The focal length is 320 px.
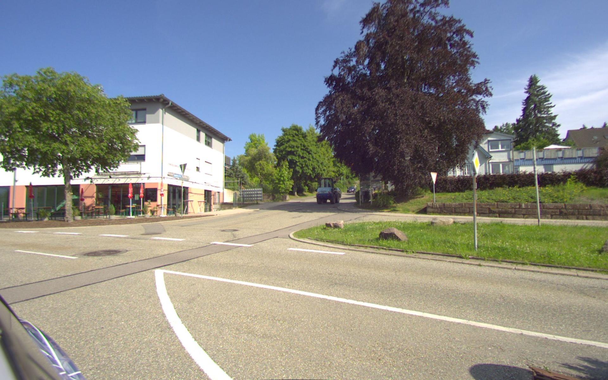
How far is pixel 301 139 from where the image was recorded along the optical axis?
49615 millimetres

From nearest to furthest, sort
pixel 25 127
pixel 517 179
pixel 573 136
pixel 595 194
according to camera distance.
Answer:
pixel 25 127, pixel 595 194, pixel 517 179, pixel 573 136

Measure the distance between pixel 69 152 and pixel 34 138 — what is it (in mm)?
1515

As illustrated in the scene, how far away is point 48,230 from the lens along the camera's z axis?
54.0ft

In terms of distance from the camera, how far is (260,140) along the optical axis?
70.3 meters

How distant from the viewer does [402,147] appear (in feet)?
66.2

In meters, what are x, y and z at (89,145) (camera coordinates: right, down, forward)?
(-11.10, -2.22, 16.69)

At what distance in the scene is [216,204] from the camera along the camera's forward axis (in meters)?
35.1

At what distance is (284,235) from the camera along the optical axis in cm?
1328

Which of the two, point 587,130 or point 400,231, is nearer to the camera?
point 400,231

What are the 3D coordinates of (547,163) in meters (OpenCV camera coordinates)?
(28.18, -2.84, 35.95)

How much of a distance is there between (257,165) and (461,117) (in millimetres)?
28770

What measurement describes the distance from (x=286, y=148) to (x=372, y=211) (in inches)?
987

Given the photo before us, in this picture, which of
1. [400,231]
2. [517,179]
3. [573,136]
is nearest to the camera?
[400,231]

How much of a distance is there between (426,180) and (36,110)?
22.5m

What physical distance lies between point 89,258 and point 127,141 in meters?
11.6

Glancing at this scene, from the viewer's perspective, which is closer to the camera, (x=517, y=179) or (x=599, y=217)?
(x=599, y=217)

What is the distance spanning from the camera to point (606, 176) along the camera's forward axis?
28038 millimetres

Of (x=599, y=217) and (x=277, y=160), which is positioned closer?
(x=599, y=217)

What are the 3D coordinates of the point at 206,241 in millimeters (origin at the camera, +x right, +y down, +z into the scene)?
(-3345, 1839, 11379)

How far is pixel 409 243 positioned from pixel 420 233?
2.23 metres

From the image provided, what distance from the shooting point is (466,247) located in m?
8.24

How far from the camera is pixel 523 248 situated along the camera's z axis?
7.87 metres
